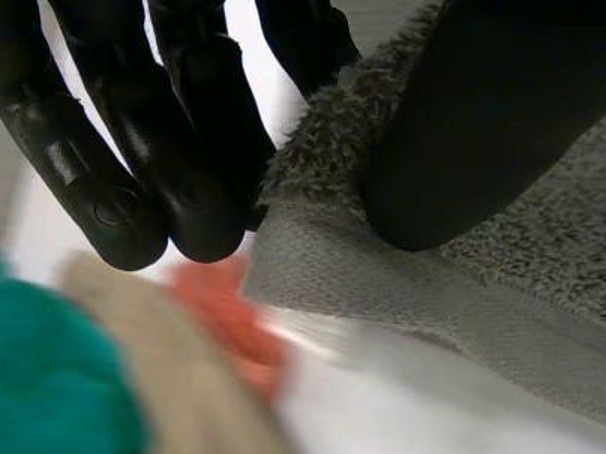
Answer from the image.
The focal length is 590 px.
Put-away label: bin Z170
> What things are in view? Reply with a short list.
black robot fingers, grey cloth, teal object, tan object, orange-red object, white surface
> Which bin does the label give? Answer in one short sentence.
The label gives bin Z170.
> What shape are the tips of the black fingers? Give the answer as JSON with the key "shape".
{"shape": "rounded"}
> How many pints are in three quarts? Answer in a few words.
Six pints.
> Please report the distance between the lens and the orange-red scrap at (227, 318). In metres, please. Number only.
0.313
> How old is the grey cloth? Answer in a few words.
Can't tell from the photo.
